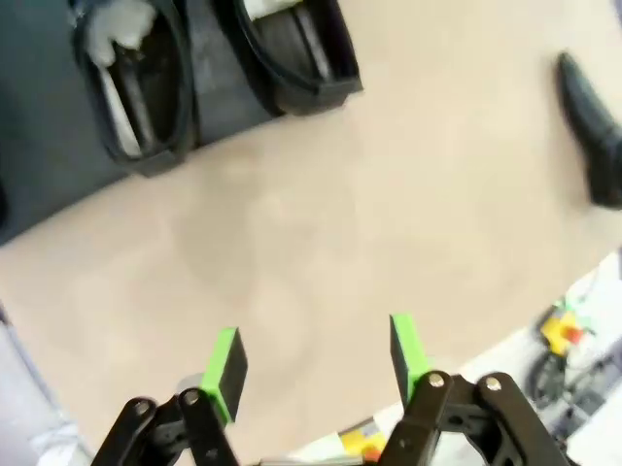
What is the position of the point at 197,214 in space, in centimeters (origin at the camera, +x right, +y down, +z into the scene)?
(-11.8, -2.5, 34.6)

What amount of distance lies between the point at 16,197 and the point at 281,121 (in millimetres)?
278

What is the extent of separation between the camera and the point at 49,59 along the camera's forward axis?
0.683 ft

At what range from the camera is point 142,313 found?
346 mm

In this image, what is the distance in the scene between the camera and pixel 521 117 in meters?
0.414

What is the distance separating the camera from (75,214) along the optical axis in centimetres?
31.5

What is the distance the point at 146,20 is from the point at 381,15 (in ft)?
0.902

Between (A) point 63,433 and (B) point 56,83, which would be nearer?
(B) point 56,83

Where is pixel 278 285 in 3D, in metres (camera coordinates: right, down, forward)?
(-0.038, 0.050, 0.376)

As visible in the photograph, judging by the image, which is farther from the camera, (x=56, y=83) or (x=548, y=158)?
(x=548, y=158)

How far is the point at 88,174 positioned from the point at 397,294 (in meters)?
0.352

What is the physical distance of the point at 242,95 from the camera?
27.6cm

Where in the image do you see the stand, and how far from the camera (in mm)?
(39, 147), 234 mm

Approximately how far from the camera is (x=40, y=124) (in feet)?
0.745

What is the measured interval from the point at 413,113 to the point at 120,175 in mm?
316

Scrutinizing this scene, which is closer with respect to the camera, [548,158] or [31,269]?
[31,269]

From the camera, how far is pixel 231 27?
0.253 m

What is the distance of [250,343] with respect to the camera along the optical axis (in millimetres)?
378
